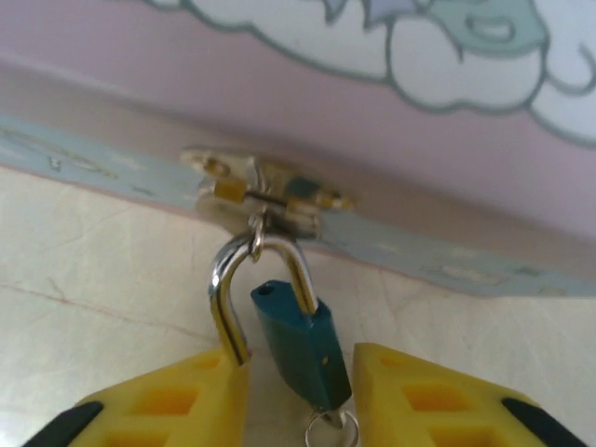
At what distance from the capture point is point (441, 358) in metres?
0.110

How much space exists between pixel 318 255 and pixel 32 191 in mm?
83

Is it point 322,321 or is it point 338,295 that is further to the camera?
point 338,295

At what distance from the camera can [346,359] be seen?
106 mm

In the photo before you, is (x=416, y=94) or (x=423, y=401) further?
(x=423, y=401)

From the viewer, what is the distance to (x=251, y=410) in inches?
3.89

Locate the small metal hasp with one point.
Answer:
(265, 191)

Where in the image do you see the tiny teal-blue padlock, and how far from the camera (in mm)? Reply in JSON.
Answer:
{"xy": [300, 337], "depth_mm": 79}

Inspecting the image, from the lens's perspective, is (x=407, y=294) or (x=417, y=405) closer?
(x=417, y=405)

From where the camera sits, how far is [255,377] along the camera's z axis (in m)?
0.100

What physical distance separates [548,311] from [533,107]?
10.4 centimetres

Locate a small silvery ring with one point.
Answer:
(328, 429)

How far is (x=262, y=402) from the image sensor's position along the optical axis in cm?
10.0

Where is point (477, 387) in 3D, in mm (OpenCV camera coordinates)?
(34, 30, 67)

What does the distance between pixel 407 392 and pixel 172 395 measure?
4.5 centimetres

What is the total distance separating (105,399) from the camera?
6.5 centimetres

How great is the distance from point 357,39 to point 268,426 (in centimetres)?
9.6

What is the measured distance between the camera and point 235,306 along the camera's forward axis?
0.338 ft

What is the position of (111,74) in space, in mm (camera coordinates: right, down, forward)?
(-19, -15, 37)

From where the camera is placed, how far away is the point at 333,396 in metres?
0.085
